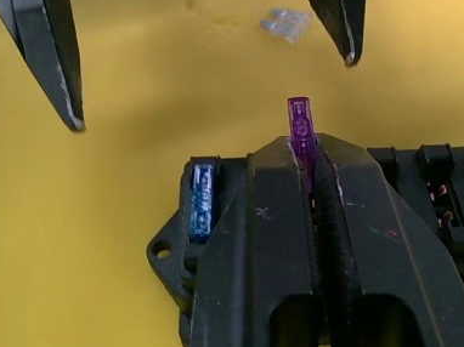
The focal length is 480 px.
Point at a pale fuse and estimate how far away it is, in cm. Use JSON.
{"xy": [287, 24], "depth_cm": 19.5}
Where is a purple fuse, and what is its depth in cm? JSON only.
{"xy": [299, 124], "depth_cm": 10.6}
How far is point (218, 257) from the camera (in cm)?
6.4
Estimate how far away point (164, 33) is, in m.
0.186
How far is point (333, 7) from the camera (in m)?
0.139
